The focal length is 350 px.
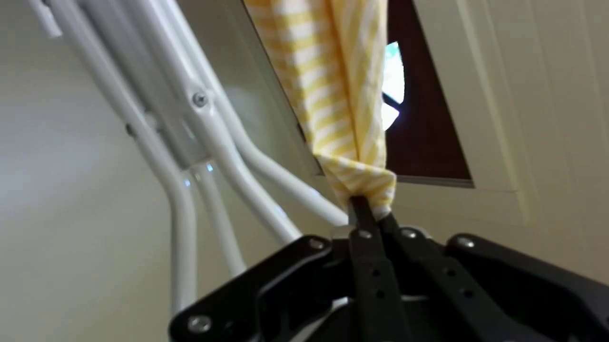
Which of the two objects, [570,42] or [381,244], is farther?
[570,42]

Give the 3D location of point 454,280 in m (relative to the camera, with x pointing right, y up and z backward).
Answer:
(0.039, -0.029, -0.093)

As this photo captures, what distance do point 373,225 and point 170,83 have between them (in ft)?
0.500

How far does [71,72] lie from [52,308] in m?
0.883

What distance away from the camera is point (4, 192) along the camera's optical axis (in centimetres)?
122.5

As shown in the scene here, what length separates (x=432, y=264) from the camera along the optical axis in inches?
3.91

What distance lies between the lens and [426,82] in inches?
37.35

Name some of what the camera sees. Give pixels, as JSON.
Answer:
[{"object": "towel", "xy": [326, 100]}]

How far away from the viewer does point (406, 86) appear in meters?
1.015

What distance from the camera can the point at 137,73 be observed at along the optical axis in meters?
0.207

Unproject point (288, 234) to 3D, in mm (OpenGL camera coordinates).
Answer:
(-12, -37, -212)

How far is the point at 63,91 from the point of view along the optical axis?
132.6 cm

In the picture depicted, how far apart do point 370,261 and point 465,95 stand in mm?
861

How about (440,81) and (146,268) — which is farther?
(146,268)

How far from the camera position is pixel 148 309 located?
4.849 feet

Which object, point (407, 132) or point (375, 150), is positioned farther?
point (407, 132)

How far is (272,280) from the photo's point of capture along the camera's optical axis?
9.9cm

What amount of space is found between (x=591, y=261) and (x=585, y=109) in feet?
1.409
